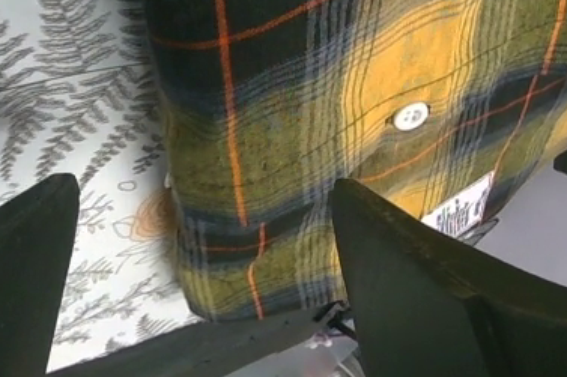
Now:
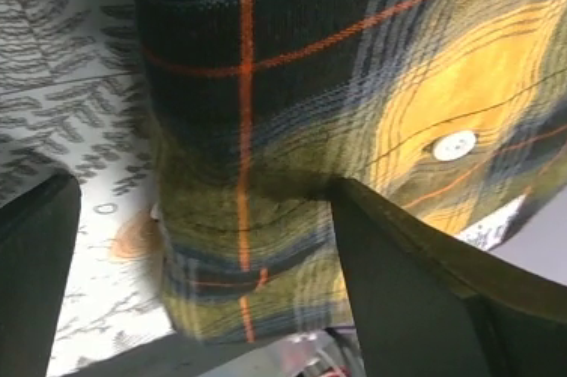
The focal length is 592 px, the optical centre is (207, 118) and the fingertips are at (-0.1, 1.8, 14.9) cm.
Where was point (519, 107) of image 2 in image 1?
[462, 80]
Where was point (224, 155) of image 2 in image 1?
[215, 113]
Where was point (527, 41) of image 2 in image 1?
[455, 22]
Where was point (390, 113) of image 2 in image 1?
[349, 86]
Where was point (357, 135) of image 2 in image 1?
[322, 102]
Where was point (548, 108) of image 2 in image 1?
[488, 82]
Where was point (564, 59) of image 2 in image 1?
[494, 38]
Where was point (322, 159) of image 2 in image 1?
[298, 125]
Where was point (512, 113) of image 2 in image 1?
[456, 86]
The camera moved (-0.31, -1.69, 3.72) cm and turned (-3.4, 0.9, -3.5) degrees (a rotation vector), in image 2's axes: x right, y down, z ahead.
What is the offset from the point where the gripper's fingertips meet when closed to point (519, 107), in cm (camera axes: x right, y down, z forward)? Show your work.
Match in image 1: (462, 80)
Lens distortion: small
Corrected for the turn = (462, 80) rotated by (3.4, -0.9, 3.5) degrees = (455, 60)
Shift in x = 455 - 519 = -64 px
Pixels from centre = 455 - 207 = 248 px
Depth = (focal length × move right - pixels from centre × move ahead) / shift = (592 × (-0.31) - 248 × 3.72) / (-64) = (-183.52 - 922.56) / (-64) = -1106.08 / (-64) = 17.3 cm
Right of the camera = (x - centre x) × depth / focal length = (519 - 207) × 17.3 / 592 = 9.1 cm
Down from the camera = (y - centre y) × depth / focal length = (107 - 118) × 17.3 / 592 = -0.3 cm
From the fingertips = (right, down, depth) - fingertips = (9.1, -0.3, 17.3) - (-0.1, 1.8, 14.9) = (9.2, -2.1, 2.4) cm
If I closed now, would that point be between the fingertips? no
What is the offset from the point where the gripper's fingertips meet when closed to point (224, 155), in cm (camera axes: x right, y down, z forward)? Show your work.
Match in image 1: (215, 113)
Lens distortion: small
Corrected for the turn = (215, 113) rotated by (3.4, -0.9, 3.5) degrees = (207, 78)
Shift in y = 78 - 155 = -77 px
Pixels from centre = 78 - 118 = -40 px
Depth = (focal length × move down - pixels from centre × move ahead) / shift = (592 × (-1.69) - (-40) × 3.72) / (-77) = (-1000.48 - (-148.8)) / (-77) = -851.68 / (-77) = 11.1 cm
Right of the camera = (x - centre x) × depth / focal length = (224 - 207) × 11.1 / 592 = 0.3 cm
Down from the camera = (y - centre y) × depth / focal length = (155 - 118) × 11.1 / 592 = 0.7 cm
From the fingertips = (right, down, depth) - fingertips = (0.3, 0.7, 11.1) - (-0.1, 1.8, 14.9) = (0.4, -1.1, -3.8) cm
If I closed now, would that point be between the fingertips? no
